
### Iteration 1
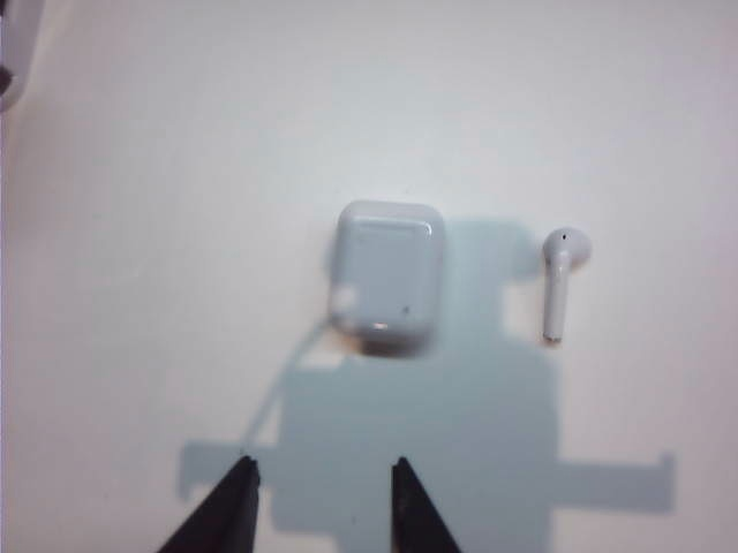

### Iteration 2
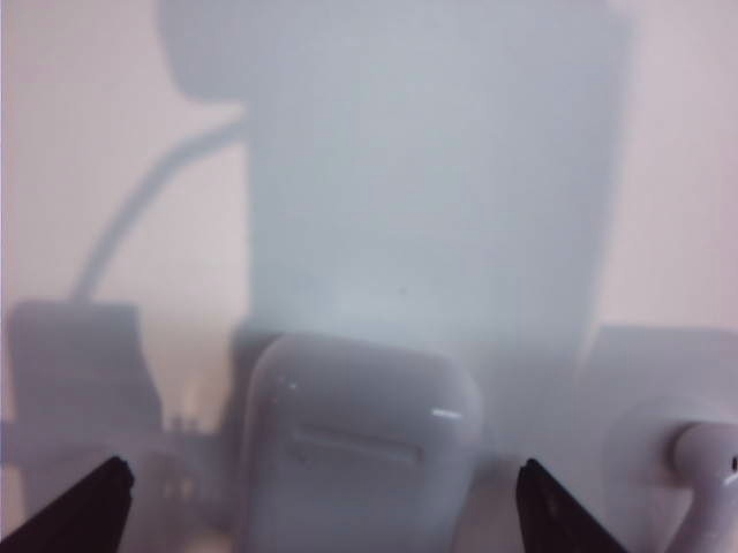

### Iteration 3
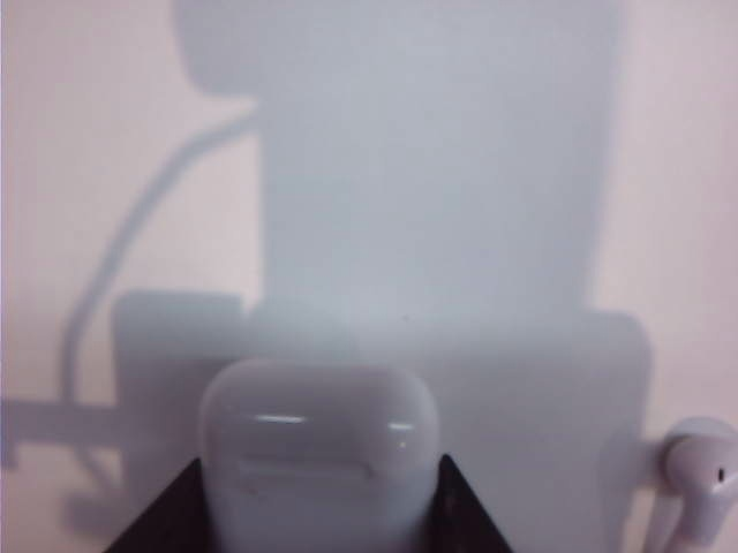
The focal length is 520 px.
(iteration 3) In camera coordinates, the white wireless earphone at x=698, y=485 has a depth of 11 centimetres.
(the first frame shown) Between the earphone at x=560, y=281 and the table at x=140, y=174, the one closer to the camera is the earphone.
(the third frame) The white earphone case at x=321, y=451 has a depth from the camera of 9 centimetres.
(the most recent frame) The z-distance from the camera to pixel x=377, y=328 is 11 centimetres.
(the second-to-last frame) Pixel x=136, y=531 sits 12 centimetres from the camera.
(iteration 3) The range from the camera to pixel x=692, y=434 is 11 centimetres.
